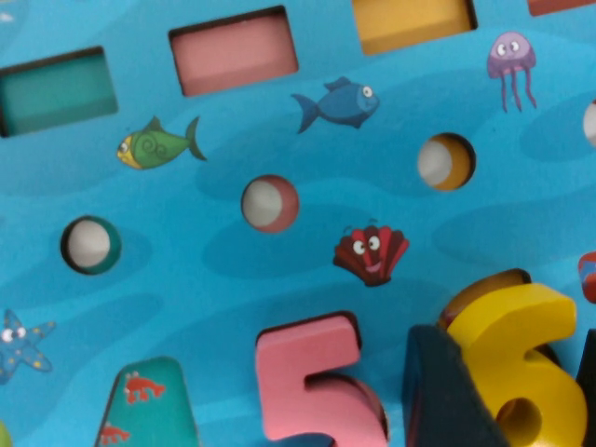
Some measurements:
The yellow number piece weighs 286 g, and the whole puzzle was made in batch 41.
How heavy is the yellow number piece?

The yellow number piece weighs 286 g.

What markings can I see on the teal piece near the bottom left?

It has small red-orange crab-like pictures on it.

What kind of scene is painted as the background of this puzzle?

A blue underwater scene

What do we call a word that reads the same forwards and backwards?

A palindrome

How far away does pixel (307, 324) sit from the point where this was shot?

12.8 centimetres.

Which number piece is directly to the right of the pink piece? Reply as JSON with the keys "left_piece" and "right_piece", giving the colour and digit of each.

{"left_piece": "pink 5", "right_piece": "yellow 6"}

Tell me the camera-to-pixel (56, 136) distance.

12.5 centimetres.

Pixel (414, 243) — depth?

12.9 centimetres.

